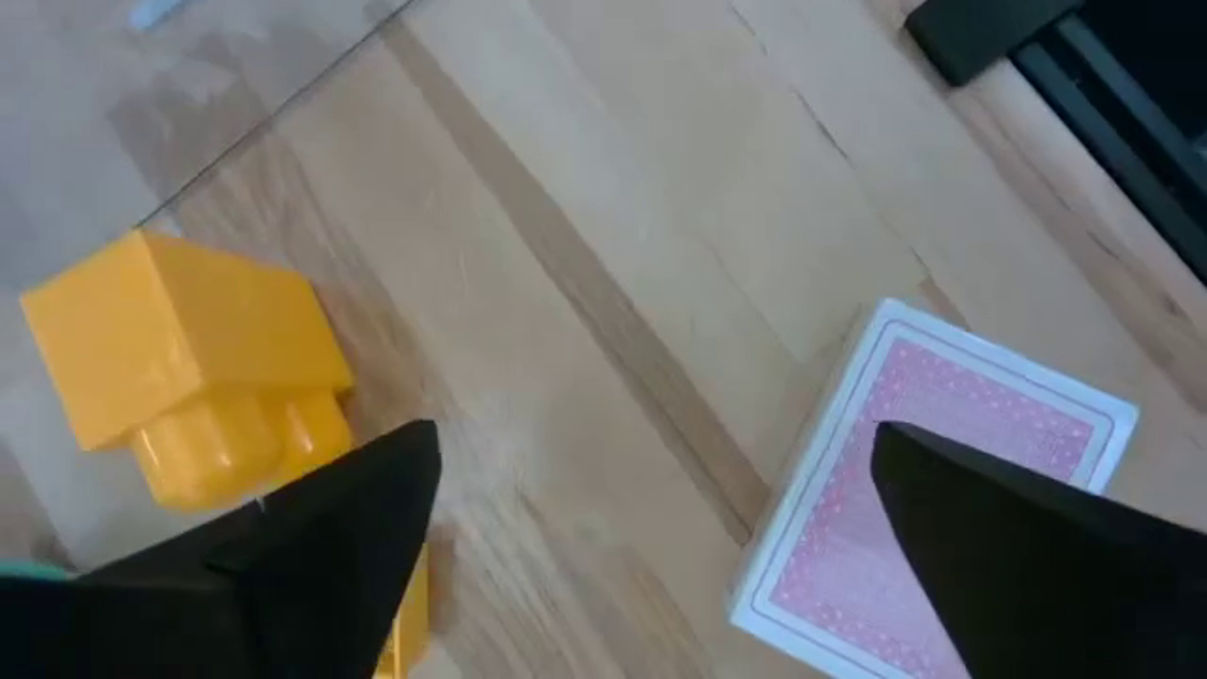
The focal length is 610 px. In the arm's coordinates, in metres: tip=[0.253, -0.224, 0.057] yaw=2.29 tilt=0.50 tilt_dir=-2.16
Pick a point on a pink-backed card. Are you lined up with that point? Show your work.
Pink-backed card: at (868, 559)
Spot straight below the gripper: (676, 441)
Error right in the picture ≈ 0.046 m
Error up in the picture ≈ -0.027 m
Picture right, in the arm's axes = (cos(yaw), sin(yaw)) = (cos(2.29), sin(2.29)) = (-0.659, 0.752)
Picture up, in the arm's axes = (-sin(yaw), cos(yaw)) = (-0.752, -0.659)
Move = error right × picture right + error up × picture up = 0.046 × (-0.659, 0.752) + (-0.027) × (-0.752, -0.659) = (-0.010, 0.052) m
Target = tip + move = (0.253, -0.224) + (-0.010, 0.052) = (0.243, -0.172) m
Length of the move = √((-0.010)² + 0.052²) = 0.053 m
Lined up (within 0.02 m)? 0.053 ≥ 0.02, so no
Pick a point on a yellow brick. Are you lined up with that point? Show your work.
Yellow brick: at (189, 368)
Spot straight below the gripper: (676, 441)
Error right in the picture ≈ -0.098 m
Error up in the picture ≈ 0.017 m
Picture right, in the arm's axes = (cos(yaw), sin(yaw)) = (cos(2.29), sin(2.29)) = (-0.659, 0.752)
Picture up, in the arm's axes = (-sin(yaw), cos(yaw)) = (-0.752, -0.659)
Move = error right × picture right + error up × picture up = -0.098 × (-0.659, 0.752) + 0.017 × (-0.752, -0.659) = (0.052, -0.085) m
Target = tip + move = (0.253, -0.224) + (0.052, -0.085) = (0.305, -0.309) m
Length of the move = √(0.052² + (-0.085)²) = 0.100 m
Lined up (within 0.02 m)? 0.100 ≥ 0.02, so no
